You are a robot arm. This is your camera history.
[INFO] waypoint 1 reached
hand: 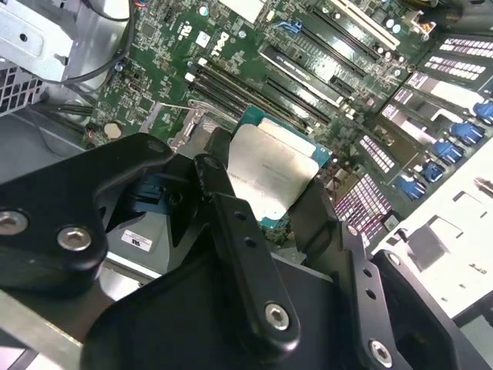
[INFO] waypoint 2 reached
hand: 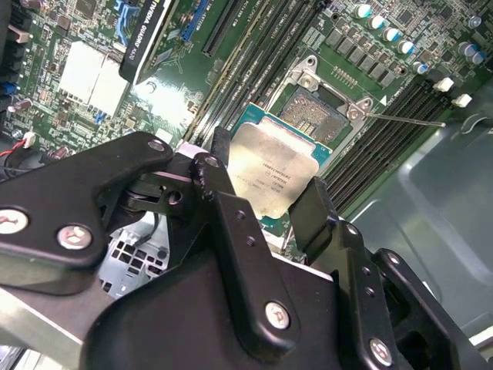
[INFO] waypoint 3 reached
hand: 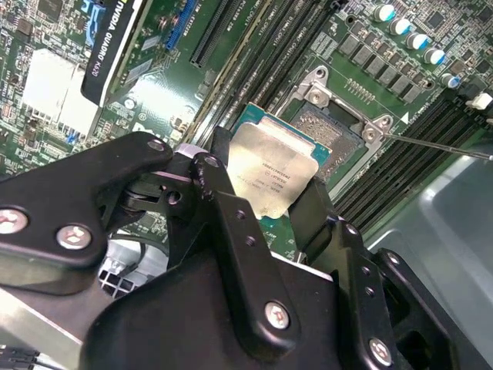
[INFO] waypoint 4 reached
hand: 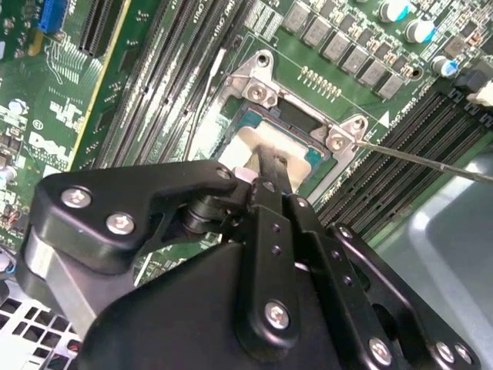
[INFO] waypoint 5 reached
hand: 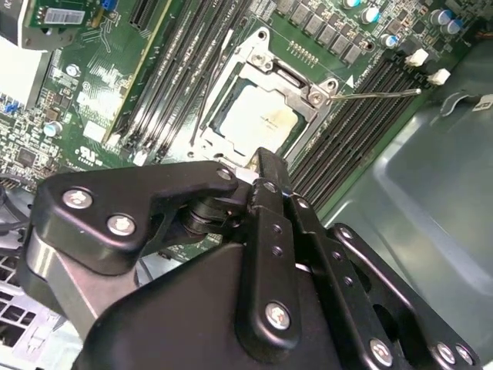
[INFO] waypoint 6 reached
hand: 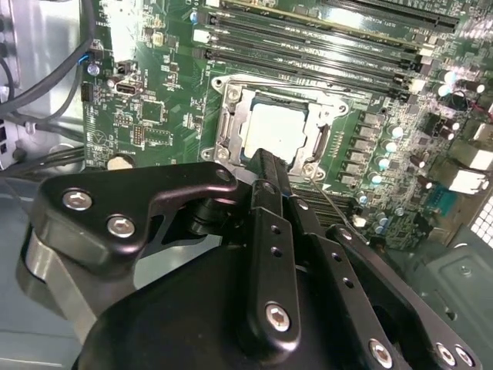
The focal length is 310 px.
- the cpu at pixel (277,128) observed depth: 9.0 in
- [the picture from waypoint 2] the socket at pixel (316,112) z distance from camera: 9.7 in
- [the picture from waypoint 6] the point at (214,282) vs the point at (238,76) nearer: the point at (214,282)
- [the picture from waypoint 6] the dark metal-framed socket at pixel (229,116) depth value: 9.0 in
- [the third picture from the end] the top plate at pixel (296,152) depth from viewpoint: 6.1 in
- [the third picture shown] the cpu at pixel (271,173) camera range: 5.7 in
